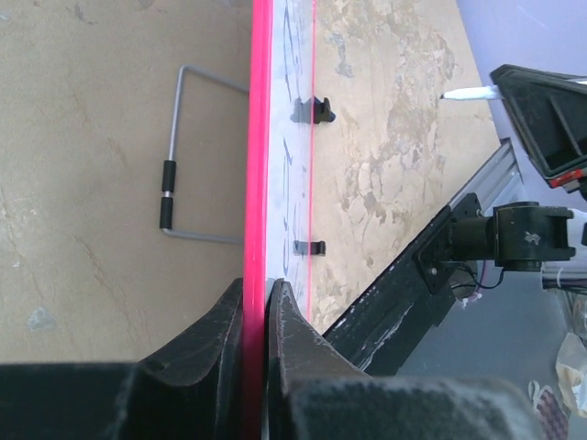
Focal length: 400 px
Determine whether the marker seen at <470, 93> is within 60 cm of the end-effector fingertips. Reply YES or NO. YES
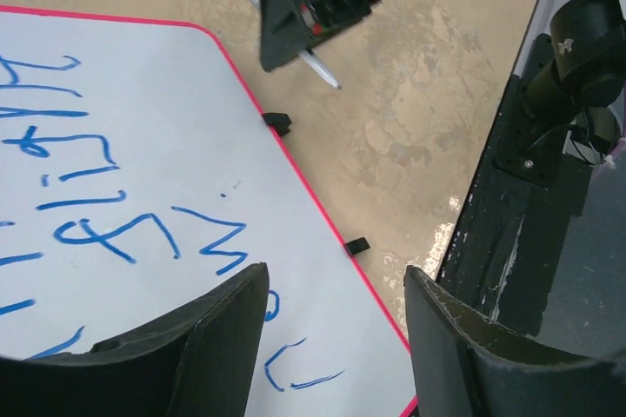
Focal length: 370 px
Determine whether the marker seen at <306, 54> is within 10 cm of the end-effector fingertips. Reply YES or NO. NO
